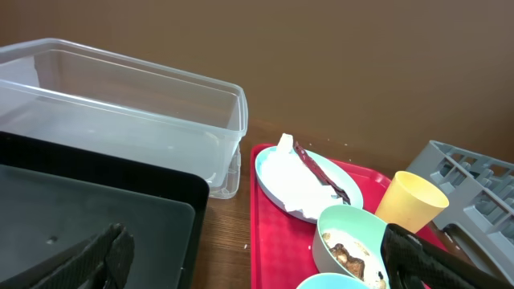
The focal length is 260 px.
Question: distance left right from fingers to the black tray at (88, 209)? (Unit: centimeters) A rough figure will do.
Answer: 18 centimeters left

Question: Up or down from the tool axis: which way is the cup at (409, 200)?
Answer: down

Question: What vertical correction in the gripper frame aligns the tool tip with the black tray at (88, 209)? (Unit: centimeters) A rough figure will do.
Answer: 11 centimeters down

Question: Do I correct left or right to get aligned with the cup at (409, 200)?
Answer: right

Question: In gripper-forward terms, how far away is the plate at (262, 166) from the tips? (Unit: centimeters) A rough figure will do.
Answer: 30 centimeters

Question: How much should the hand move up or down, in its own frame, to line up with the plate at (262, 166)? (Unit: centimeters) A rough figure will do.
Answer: 15 centimeters down

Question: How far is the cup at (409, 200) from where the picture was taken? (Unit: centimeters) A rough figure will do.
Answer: 35 centimeters

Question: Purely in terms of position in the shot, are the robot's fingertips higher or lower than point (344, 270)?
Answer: higher

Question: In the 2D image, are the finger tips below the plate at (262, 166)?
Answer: yes

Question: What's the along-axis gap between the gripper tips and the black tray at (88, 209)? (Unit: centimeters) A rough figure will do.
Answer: 15 centimeters

